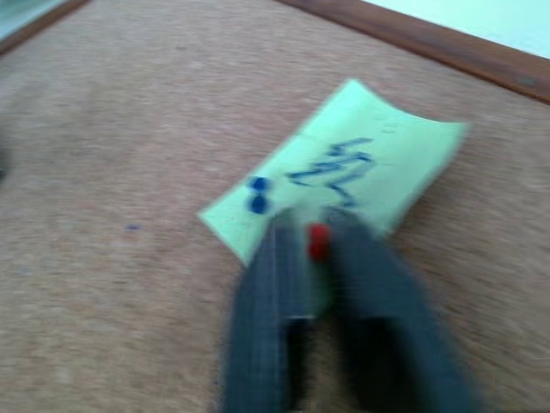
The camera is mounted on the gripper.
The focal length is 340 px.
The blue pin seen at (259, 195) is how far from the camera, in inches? 5 in.
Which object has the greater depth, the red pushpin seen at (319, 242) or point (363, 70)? Point (363, 70).
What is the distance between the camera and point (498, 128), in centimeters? 11 cm.
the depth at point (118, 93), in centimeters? 17 cm.
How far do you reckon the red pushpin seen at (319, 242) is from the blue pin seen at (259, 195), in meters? 0.03 m.
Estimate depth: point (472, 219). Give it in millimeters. 96 mm.
